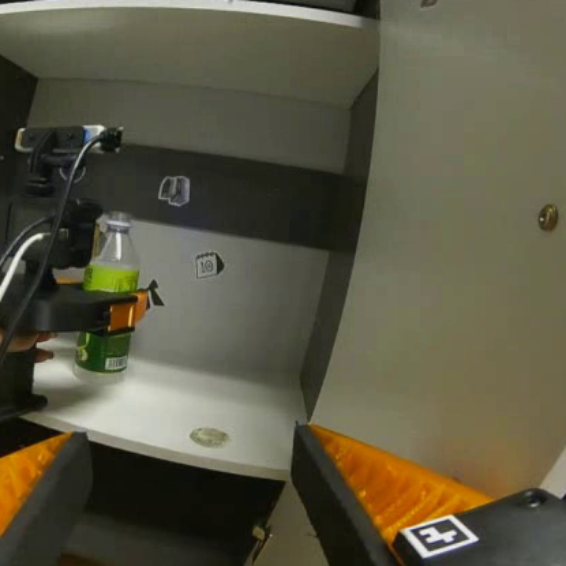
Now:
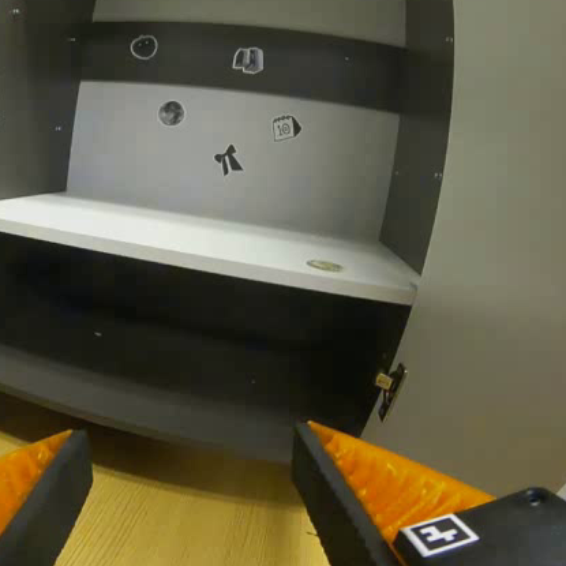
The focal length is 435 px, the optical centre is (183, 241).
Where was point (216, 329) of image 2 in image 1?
hidden
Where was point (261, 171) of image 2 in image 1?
[181, 309]
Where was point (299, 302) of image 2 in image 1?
hidden
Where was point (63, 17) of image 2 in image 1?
out of view
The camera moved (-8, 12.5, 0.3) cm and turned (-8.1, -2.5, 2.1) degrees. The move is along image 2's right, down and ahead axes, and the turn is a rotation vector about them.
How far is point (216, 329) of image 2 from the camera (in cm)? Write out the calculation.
In image 1: hidden, so can't triangulate
Estimated depth: about 65.6 cm
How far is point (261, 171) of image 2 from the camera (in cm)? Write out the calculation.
In image 1: (181, 309)
Lens distortion: too large to triangulate
Estimated depth: about 56.7 cm
